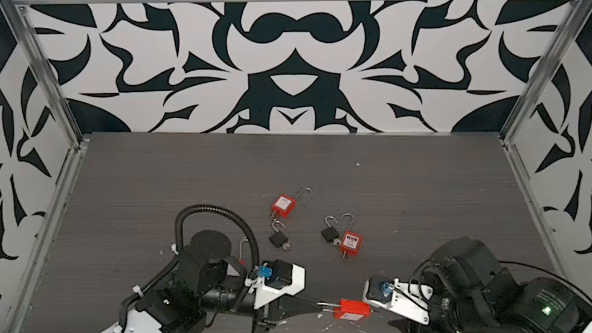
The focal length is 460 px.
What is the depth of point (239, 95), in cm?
119.9
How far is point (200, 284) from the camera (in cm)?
61.5
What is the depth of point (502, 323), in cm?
50.8
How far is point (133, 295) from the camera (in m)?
0.64
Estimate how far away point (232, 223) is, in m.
0.57
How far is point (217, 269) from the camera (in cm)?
61.9
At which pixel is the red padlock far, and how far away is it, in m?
(283, 204), 1.081 m
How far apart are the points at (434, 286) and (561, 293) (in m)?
0.18
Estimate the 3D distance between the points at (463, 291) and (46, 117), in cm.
106.2
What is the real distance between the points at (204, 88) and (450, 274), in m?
0.81
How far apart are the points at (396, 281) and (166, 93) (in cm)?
80.3
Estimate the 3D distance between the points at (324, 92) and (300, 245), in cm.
41.4
